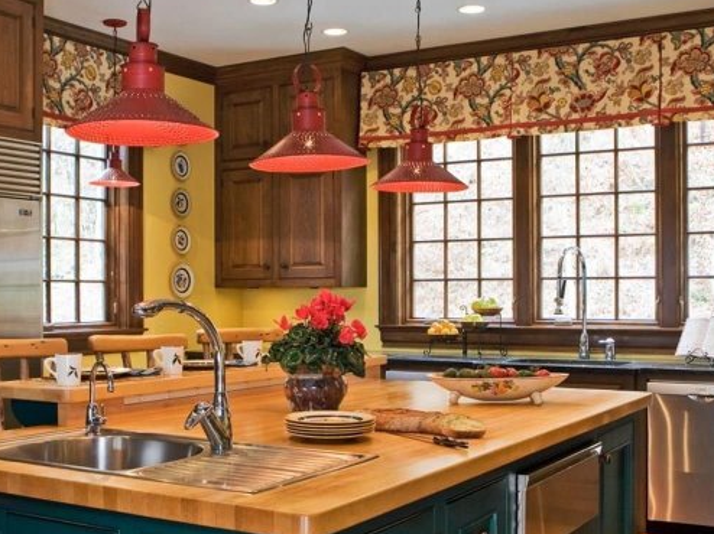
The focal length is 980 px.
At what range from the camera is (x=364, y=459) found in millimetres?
2273

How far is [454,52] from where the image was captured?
19.9 feet

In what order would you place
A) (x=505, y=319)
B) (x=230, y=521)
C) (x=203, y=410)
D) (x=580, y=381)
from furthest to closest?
(x=505, y=319)
(x=580, y=381)
(x=203, y=410)
(x=230, y=521)

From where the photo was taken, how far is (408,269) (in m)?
6.40

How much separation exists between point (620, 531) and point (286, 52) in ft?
12.6

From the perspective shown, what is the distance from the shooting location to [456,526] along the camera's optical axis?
2.33 m

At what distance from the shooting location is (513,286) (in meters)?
5.98

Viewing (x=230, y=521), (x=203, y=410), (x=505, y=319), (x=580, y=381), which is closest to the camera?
(x=230, y=521)

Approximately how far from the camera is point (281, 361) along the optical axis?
2.93 meters

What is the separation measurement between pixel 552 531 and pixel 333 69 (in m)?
4.02

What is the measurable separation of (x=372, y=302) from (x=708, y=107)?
2.43 metres

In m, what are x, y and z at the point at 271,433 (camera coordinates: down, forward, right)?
(0.46, 2.70, -0.23)

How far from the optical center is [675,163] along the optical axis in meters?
5.48

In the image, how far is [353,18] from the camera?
545 centimetres

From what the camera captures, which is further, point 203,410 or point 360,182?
point 360,182

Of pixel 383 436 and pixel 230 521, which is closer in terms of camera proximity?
pixel 230 521

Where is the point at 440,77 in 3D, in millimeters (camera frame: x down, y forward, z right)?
(-1183, 6121, 518)

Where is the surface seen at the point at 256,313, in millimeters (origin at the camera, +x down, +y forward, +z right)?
(333, 6986, -710)

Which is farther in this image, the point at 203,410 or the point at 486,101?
the point at 486,101

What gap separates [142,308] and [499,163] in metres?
4.13

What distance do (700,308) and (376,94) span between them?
2.39 metres

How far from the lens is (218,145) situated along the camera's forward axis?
671 cm

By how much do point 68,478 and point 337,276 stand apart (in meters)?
4.20
